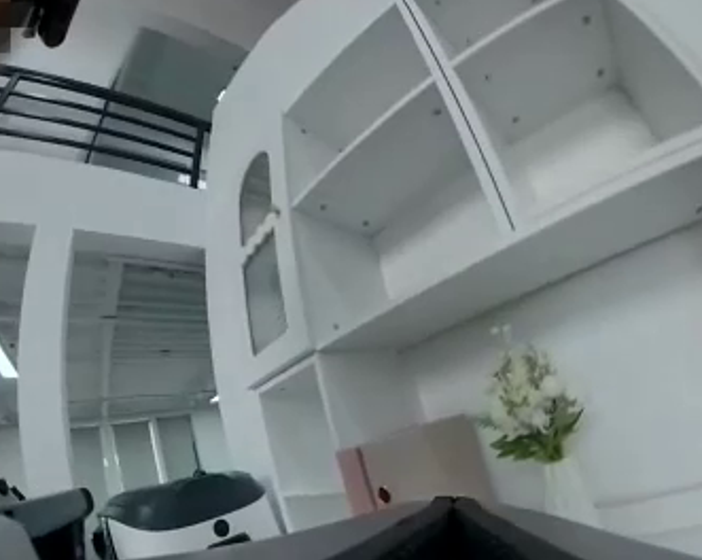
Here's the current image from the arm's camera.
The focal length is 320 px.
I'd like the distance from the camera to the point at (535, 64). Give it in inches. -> About 17.4 inches from the camera.
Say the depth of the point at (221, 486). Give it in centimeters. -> Around 91.6 centimeters.
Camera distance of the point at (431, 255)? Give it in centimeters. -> Approximately 72.2 centimeters.
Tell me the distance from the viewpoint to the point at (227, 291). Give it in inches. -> Maybe 66.5 inches.
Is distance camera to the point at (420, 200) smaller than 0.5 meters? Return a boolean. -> False
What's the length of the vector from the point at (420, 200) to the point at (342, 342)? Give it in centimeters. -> Just about 40.6 centimeters.
